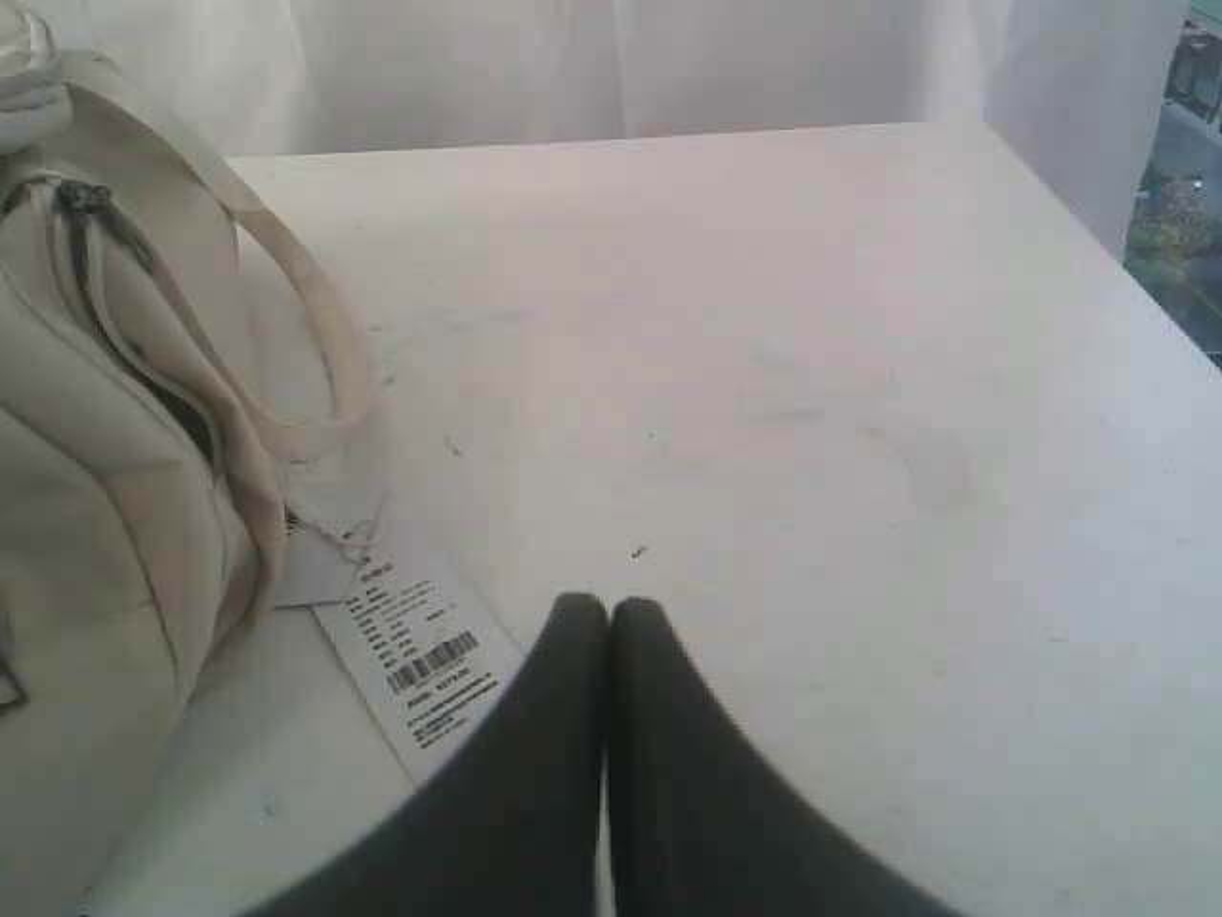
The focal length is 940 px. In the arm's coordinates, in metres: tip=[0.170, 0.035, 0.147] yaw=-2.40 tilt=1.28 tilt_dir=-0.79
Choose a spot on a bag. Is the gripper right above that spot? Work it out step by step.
Bag: pixel (142, 444)
Where the gripper would land: below the image
Error right in the image ≈ -0.117 m
Error up in the image ≈ 0.105 m
Image right, in the arm's axes = (cos(yaw), sin(yaw)) = (cos(-2.40), sin(-2.40)) = (-0.737, -0.675)
Image up, in the arm's axes = (-sin(yaw), cos(yaw)) = (0.675, -0.737)
Move = error right * image right + error up * image up = -0.117 * (-0.737, -0.675) + 0.105 * (0.675, -0.737) = (0.157, 0.002) m
Target = tip + move = (0.170, 0.035) + (0.157, 0.002) = (0.327, 0.037) m
Length of the move = sqrt(0.157^2 + 0.002^2) = 0.157 m
Lined up (within 0.02 m)? 0.157 >= 0.02, so no
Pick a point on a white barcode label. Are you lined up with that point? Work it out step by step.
White barcode label: pixel (430, 660)
Where the gripper would land: below the image
Error right in the image ≈ -0.073 m
Error up in the image ≈ 0.121 m
Image right, in the arm's axes = (cos(yaw), sin(yaw)) = (cos(-2.40), sin(-2.40)) = (-0.737, -0.675)
Image up, in the arm's axes = (-sin(yaw), cos(yaw)) = (0.675, -0.737)
Move = error right * image right + error up * image up = -0.073 * (-0.737, -0.675) + 0.121 * (0.675, -0.737) = (0.135, -0.040) m
Target = tip + move = (0.170, 0.035) + (0.135, -0.040) = (0.305, -0.005) m
Length of the move = sqrt(0.135^2 + (-0.040)^2) = 0.141 m
Lined up (within 0.02 m)? 0.141 >= 0.02, so no
